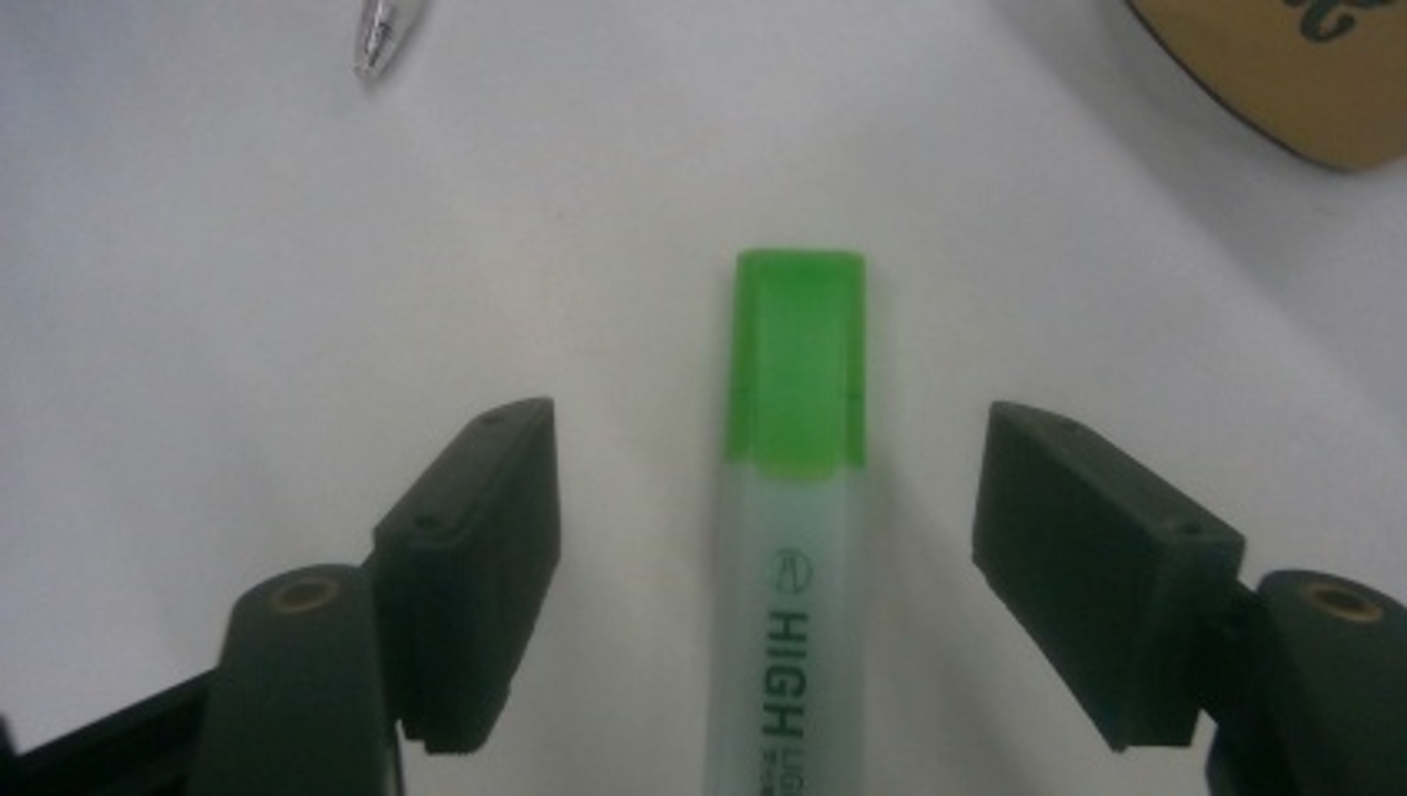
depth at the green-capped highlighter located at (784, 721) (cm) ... 11
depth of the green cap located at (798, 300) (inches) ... 5
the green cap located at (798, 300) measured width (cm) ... 2
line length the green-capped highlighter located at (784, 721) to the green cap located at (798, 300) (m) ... 0.07
